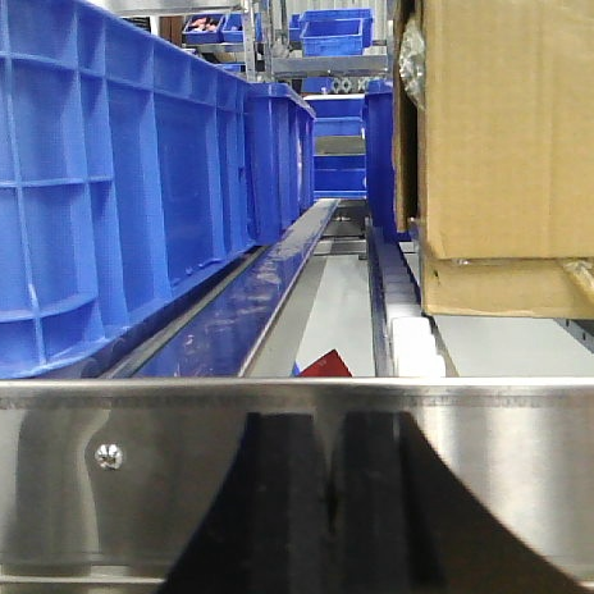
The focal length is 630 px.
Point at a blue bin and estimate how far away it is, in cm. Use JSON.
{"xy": [280, 118], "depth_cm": 73.5}
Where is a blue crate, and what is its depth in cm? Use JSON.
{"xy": [95, 201], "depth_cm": 30.6}
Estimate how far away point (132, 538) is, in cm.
22.0
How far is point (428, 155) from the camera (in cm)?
34.1
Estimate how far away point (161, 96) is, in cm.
39.6
